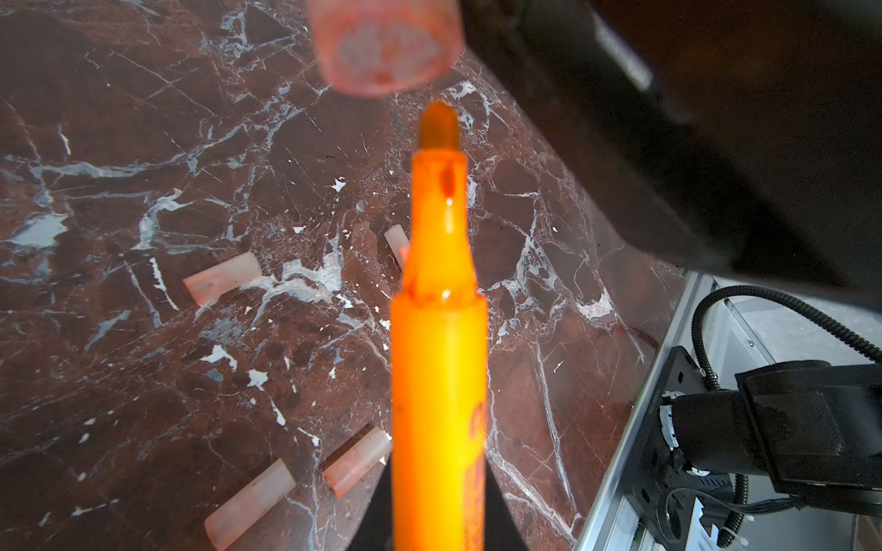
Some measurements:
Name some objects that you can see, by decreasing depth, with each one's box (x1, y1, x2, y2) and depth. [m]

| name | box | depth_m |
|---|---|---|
| translucent pink cap | [384, 225, 410, 270] | 0.243 |
| translucent pink cap | [323, 427, 391, 498] | 0.169 |
| translucent pink cap | [184, 252, 262, 306] | 0.168 |
| translucent pink cap | [204, 459, 295, 551] | 0.142 |

